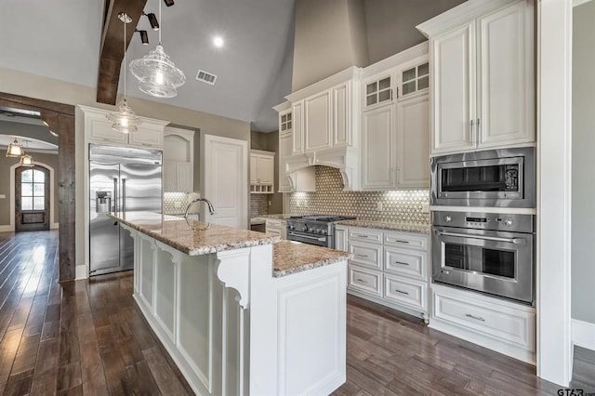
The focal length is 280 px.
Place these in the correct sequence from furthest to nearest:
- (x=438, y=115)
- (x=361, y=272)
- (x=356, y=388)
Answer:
(x=361, y=272) → (x=438, y=115) → (x=356, y=388)

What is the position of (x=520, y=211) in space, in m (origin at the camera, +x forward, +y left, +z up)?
(2.13, -1.72, -0.10)

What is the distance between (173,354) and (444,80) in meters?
3.33

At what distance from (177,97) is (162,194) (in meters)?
1.79

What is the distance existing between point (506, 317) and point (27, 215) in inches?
509

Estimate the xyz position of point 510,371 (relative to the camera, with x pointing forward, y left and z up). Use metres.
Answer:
(2.04, -1.57, -1.28)

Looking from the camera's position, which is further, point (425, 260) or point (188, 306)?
point (425, 260)

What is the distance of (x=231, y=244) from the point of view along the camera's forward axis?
118 cm

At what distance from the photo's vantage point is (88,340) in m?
2.44

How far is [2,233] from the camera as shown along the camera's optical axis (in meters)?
8.52

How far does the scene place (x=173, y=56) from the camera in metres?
4.41

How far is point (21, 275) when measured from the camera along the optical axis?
169 inches

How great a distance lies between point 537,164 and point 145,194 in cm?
510

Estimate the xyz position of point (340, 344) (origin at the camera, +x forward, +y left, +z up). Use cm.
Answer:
(179, -28, -95)

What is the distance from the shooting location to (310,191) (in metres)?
4.80

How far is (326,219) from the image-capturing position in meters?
3.98

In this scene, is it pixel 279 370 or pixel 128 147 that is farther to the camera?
pixel 128 147

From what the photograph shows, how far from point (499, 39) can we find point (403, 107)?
1034 mm

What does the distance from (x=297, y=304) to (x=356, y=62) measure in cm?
331

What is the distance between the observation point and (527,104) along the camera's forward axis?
83.0 inches

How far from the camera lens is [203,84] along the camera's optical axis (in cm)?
496

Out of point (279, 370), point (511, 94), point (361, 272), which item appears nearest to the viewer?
point (279, 370)

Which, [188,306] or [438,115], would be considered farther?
[438,115]
